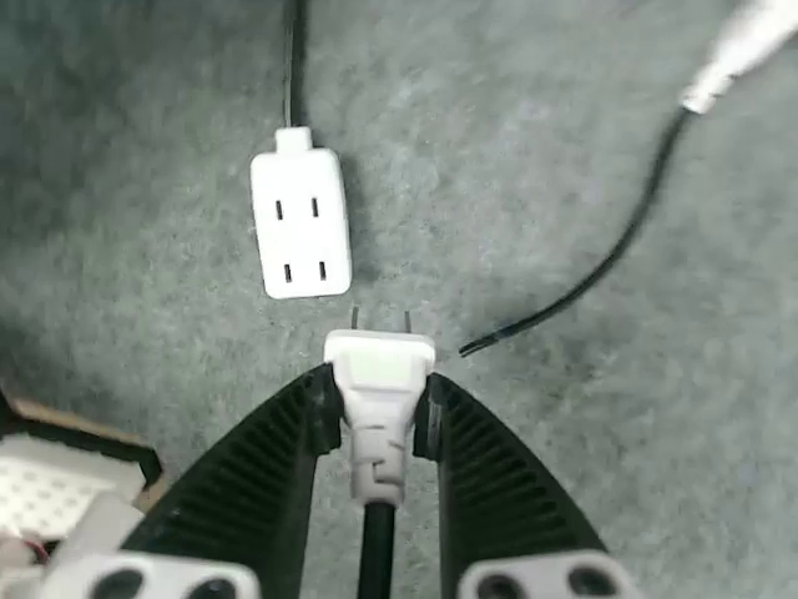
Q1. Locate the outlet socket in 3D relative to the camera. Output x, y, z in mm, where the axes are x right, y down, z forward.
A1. (-37, -25, 188)

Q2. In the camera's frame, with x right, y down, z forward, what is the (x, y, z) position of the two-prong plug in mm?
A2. (-8, 14, 126)

